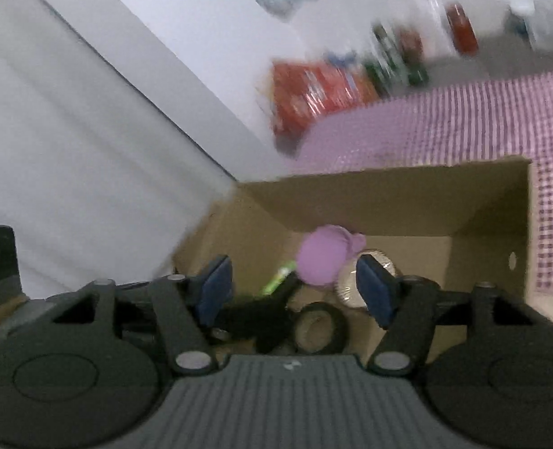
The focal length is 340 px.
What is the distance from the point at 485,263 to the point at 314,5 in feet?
4.255

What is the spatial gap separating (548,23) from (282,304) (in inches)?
51.94

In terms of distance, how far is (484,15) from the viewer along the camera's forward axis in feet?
2.974

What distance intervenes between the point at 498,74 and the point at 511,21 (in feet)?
0.894

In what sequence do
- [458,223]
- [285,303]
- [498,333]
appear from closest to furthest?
[498,333] → [458,223] → [285,303]

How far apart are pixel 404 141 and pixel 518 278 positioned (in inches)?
10.35

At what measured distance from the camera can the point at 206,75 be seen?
0.987m

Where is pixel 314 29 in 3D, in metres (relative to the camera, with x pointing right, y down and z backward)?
(0.159, -0.849, -1.264)

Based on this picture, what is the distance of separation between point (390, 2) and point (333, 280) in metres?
1.197

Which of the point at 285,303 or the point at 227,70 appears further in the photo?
the point at 227,70

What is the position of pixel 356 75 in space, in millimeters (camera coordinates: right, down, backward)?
(301, -560, -1141)

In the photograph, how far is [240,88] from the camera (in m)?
1.093

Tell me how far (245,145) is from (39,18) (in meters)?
0.964

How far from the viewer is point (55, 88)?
0.918 m

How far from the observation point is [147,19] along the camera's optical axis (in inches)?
32.19

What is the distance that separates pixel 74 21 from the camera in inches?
33.69

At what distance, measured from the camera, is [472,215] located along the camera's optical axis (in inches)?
10.23

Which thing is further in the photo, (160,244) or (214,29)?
(160,244)

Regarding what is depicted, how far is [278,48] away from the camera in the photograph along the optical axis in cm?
124.3

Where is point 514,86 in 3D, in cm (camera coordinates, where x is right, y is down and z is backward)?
(31.6, -17.5, -32.9)

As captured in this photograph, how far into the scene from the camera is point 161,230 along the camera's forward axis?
1.295 metres

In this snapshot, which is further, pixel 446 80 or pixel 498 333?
pixel 446 80

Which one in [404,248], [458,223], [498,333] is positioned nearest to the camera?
[498,333]
